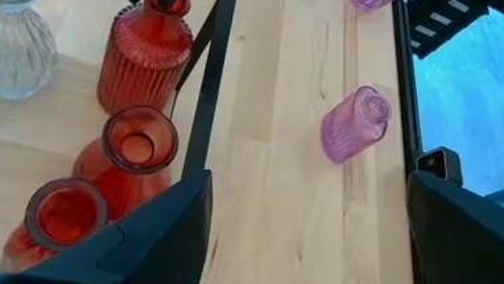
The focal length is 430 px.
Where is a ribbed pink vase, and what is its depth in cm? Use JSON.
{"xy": [354, 126], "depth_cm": 44.9}
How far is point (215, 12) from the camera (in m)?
0.275
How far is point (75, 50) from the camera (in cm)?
41.0
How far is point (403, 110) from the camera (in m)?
0.584
